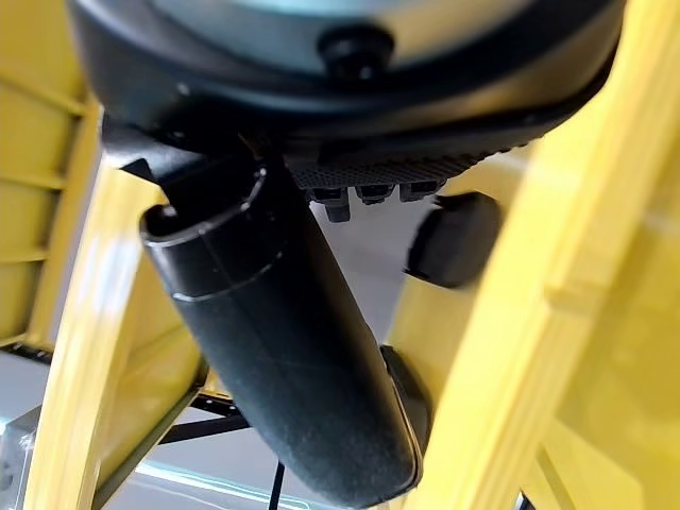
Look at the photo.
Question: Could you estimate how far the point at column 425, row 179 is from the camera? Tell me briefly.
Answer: 3.4 in or so.

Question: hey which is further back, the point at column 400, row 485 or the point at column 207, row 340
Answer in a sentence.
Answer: That's the point at column 400, row 485.

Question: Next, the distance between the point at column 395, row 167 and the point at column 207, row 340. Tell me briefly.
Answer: Somewhere around 2.3 in.

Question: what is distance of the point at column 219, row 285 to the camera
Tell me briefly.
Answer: Somewhere near 2.4 in.

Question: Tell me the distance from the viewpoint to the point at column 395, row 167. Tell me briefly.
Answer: 3.0 in or so.

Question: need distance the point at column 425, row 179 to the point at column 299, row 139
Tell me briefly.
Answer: Best guess: 1.6 in.

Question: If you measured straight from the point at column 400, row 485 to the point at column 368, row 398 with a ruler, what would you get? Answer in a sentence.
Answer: I'd say 1.4 in.

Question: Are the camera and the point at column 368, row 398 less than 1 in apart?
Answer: no

